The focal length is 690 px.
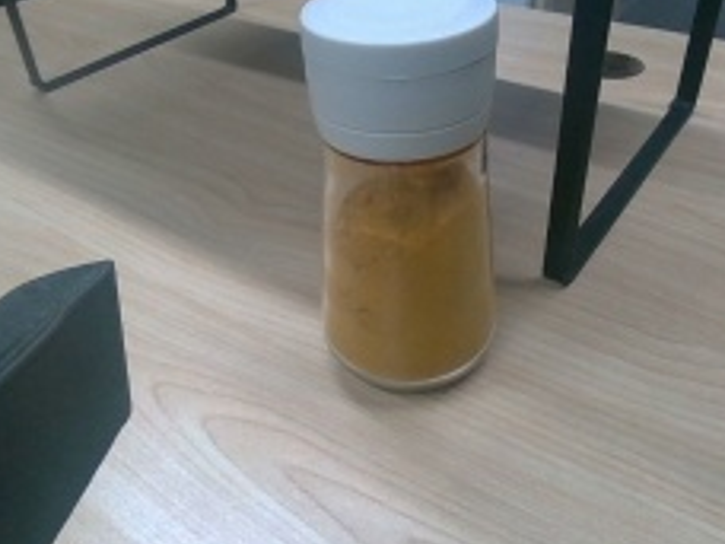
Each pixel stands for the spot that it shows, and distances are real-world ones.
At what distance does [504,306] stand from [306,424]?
0.110 metres

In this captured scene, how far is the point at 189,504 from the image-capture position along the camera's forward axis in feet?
0.831

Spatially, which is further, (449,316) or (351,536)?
(449,316)

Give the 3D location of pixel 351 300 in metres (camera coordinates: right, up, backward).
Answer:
(-0.004, -0.011, -0.266)

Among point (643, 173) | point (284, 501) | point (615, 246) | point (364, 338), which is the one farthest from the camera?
point (643, 173)

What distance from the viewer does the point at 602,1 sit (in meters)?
0.240

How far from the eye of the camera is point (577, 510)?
0.794ft

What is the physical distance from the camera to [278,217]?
15.48 inches

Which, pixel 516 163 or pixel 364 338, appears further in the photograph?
pixel 516 163

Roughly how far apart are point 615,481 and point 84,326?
220 mm

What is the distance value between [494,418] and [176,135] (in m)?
0.311

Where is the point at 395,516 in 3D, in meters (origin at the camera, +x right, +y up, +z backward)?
(0.012, -0.086, -0.245)

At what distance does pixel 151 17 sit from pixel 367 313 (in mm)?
532

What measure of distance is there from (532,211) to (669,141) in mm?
122

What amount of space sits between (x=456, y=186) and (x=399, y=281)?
41 millimetres

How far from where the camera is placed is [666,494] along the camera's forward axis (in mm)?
245

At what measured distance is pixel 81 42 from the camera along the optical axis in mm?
630

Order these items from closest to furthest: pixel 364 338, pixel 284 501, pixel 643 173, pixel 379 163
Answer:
pixel 379 163, pixel 284 501, pixel 364 338, pixel 643 173

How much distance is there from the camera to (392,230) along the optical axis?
0.241m

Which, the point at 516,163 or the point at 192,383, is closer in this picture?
the point at 192,383

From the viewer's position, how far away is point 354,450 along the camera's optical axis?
26.8cm

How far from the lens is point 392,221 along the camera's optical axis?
0.782ft

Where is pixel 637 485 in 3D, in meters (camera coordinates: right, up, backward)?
(0.099, -0.077, -0.249)
